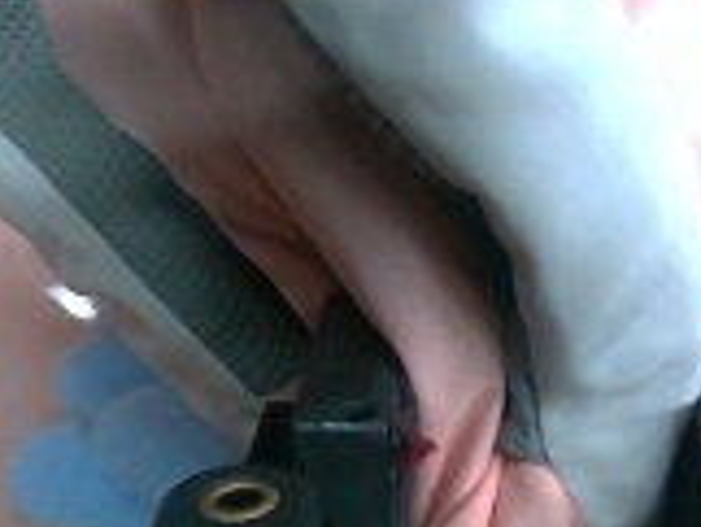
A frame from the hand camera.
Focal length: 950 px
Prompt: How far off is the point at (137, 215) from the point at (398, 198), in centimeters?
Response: 3.2 cm

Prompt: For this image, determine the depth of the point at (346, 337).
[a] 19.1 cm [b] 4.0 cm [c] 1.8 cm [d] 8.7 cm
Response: [d]

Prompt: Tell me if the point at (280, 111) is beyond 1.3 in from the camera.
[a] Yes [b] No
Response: [a]

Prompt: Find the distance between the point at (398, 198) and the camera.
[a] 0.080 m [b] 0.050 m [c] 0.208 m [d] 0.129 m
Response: [a]

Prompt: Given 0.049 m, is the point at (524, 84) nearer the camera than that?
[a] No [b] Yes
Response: [a]

